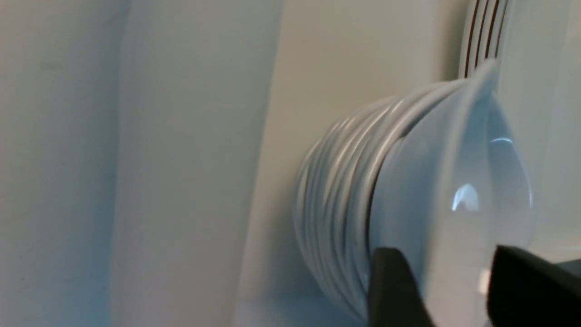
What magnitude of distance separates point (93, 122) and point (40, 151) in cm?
2.7

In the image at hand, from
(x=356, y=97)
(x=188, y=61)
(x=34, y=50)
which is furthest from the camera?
(x=356, y=97)

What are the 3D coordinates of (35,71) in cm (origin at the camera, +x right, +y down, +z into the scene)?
(-12.2, -4.6, 19.2)

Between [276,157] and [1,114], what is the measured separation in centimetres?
13.9

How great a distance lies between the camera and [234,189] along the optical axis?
24.3 centimetres

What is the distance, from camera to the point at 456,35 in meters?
0.311

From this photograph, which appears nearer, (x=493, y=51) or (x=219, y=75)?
(x=219, y=75)

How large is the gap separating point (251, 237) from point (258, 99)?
0.083m

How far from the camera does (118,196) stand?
0.700 feet

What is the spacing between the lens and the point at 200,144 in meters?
0.230

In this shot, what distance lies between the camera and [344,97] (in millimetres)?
272

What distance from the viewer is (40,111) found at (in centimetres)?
19.4

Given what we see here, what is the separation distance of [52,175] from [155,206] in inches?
1.96

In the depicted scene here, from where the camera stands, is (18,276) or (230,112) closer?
(18,276)

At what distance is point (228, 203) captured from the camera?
242mm

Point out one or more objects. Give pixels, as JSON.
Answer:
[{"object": "small white dish", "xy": [408, 190]}]

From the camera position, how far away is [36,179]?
196mm

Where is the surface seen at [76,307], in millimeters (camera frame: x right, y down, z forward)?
(-113, 69, 209)
